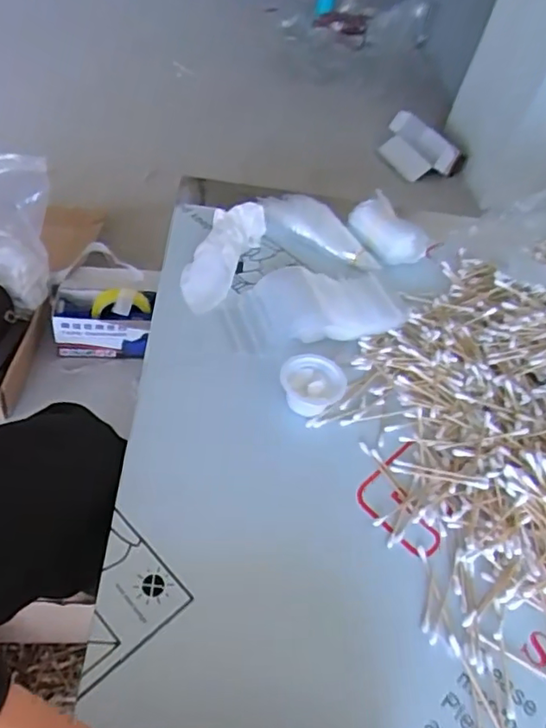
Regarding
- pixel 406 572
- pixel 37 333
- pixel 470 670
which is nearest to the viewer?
pixel 470 670

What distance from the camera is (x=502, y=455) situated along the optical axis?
44.8 centimetres

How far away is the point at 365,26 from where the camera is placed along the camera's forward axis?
7.548 ft

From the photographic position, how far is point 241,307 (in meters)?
0.551

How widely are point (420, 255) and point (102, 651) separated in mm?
472

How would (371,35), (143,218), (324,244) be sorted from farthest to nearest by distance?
(371,35) > (143,218) > (324,244)

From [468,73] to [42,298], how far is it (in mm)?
1436

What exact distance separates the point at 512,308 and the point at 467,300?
2.10 inches

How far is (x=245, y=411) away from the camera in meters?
0.475

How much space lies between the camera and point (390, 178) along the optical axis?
1769 mm

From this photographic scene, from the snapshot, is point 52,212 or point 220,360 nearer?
point 220,360

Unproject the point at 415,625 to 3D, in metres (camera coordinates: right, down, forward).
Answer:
(0.093, 0.172, 0.381)

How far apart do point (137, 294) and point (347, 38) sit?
5.862 feet

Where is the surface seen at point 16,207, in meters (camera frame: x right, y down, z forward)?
(-0.408, -0.250, 0.924)

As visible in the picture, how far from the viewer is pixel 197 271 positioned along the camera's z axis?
0.561m

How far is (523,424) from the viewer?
0.473m

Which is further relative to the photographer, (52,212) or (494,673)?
(52,212)

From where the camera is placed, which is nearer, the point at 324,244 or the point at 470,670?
the point at 470,670

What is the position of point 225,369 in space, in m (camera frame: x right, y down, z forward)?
(-0.042, 0.005, 0.505)

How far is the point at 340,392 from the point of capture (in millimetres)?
469

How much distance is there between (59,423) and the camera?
0.428 m

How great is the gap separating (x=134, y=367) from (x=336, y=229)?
1.927ft

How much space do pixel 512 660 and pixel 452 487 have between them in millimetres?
119
